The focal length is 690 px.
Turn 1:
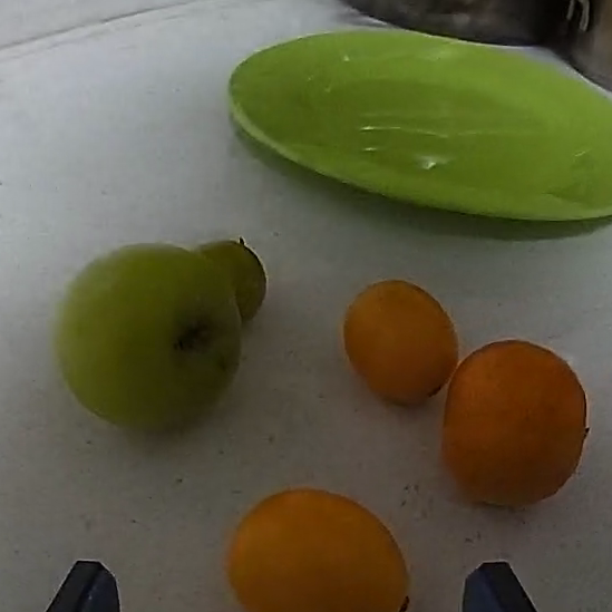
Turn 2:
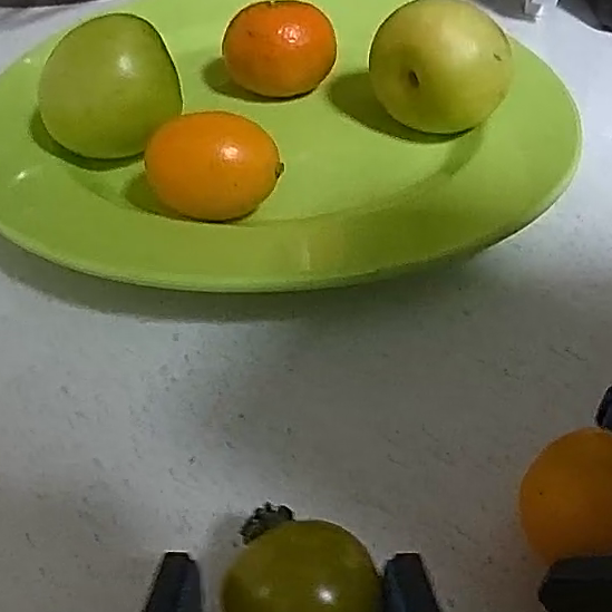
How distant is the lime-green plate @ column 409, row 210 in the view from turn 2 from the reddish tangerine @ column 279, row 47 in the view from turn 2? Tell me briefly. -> approx 0.089 m
